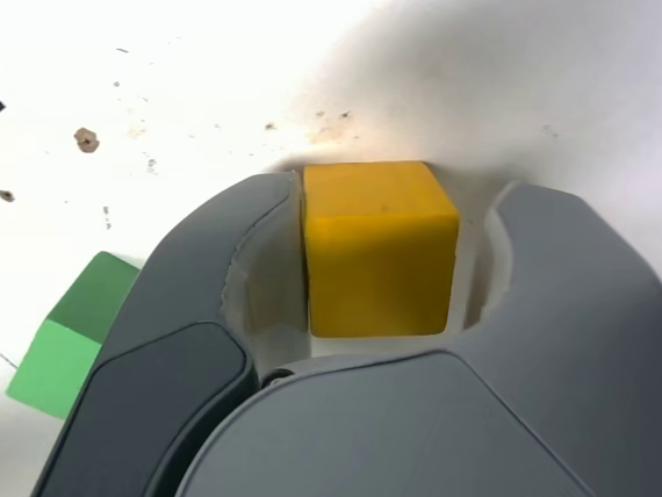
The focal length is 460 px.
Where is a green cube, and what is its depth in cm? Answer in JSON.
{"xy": [71, 335], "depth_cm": 13.5}
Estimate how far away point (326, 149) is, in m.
0.149
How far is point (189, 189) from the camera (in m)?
0.156
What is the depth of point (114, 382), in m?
0.068
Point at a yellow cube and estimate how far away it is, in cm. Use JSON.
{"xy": [379, 247], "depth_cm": 11.5}
